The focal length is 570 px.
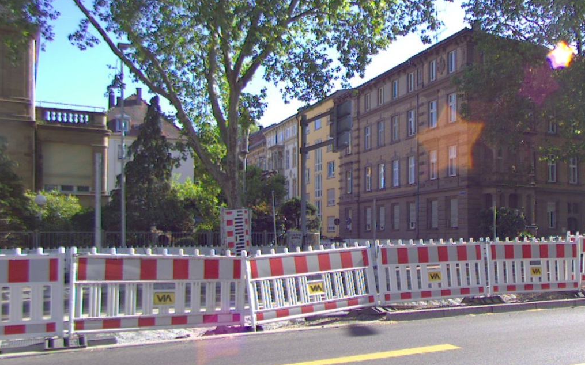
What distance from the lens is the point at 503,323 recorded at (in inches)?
306

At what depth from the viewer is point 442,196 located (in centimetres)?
3999

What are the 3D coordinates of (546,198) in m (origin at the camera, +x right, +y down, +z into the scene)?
(20.01, 1.17, 42.60)

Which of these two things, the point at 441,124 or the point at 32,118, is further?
the point at 441,124

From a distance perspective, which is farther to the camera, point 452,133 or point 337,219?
point 337,219

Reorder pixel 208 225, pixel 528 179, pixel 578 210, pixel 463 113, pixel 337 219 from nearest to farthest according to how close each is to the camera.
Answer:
1. pixel 208 225
2. pixel 463 113
3. pixel 528 179
4. pixel 578 210
5. pixel 337 219

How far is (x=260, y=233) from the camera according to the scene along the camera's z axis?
25963mm

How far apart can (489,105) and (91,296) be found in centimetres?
2423

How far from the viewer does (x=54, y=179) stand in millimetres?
29644

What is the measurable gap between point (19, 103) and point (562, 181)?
37291mm

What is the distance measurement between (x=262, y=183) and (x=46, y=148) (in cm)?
1057

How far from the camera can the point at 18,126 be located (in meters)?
28.2

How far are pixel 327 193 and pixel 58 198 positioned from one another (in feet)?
120

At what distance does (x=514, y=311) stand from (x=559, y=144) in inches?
1151

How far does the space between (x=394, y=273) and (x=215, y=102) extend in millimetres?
10123

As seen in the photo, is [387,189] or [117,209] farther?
[387,189]

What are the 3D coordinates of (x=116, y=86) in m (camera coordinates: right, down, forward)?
(-6.13, -3.24, 21.36)

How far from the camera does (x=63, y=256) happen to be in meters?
20.8

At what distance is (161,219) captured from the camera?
24.1 metres

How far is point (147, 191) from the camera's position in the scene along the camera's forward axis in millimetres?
25159

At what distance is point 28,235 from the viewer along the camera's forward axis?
22.3 m

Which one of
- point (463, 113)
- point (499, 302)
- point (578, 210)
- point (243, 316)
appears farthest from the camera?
point (578, 210)

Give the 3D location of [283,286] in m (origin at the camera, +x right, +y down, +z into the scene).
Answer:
(-0.26, 3.26, 18.37)
